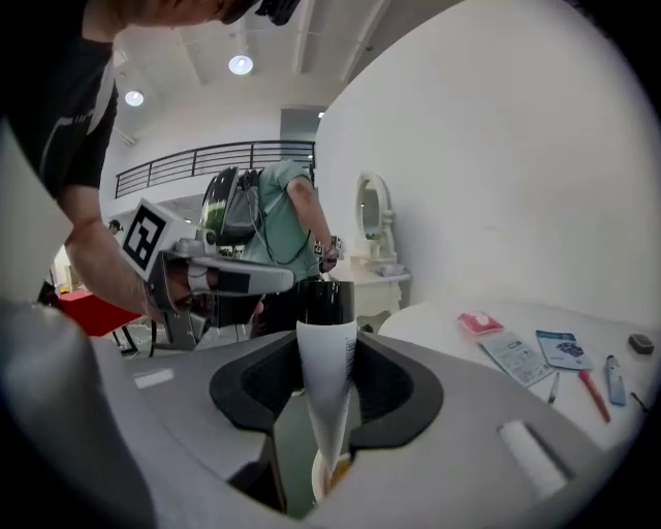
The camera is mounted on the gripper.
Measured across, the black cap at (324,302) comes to 0.030 m.
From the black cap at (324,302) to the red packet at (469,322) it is 0.409 m.
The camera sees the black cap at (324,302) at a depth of 0.077 m.
